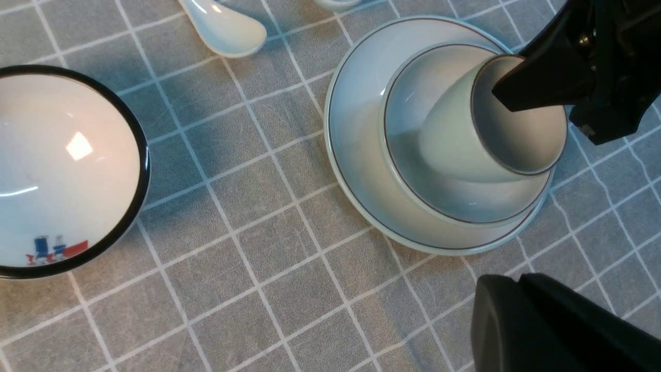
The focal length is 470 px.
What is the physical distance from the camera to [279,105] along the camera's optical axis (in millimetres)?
333

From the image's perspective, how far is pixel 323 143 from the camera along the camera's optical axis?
0.337 meters

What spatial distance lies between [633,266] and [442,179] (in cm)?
19.5

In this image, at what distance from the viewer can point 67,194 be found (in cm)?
27.1

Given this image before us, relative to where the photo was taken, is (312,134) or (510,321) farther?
(312,134)

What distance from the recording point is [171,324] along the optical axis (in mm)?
290

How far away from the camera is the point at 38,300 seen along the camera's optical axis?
0.902 feet

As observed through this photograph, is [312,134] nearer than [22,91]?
No

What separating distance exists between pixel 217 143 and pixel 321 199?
0.265 feet

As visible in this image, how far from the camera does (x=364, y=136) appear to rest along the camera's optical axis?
33.5cm

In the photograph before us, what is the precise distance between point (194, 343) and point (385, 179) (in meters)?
0.165

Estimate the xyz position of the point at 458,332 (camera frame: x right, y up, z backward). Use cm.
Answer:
(9.1, -10.1, -33.5)

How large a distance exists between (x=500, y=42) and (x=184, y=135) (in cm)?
26.7

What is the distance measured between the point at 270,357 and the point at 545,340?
0.790 ft

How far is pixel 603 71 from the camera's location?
21.0 cm

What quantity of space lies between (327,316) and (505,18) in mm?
289

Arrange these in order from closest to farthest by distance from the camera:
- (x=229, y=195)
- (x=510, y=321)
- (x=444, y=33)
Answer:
(x=510, y=321) < (x=229, y=195) < (x=444, y=33)

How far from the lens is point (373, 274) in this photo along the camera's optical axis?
32.6 centimetres

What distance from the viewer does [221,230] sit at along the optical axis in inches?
12.14

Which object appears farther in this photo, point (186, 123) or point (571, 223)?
point (571, 223)

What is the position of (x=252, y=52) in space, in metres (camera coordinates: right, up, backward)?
(-0.053, 0.092, -0.308)

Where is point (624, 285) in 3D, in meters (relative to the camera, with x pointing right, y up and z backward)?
(0.235, -0.076, -0.377)

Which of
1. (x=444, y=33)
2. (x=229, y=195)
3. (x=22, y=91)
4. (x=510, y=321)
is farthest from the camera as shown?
(x=444, y=33)
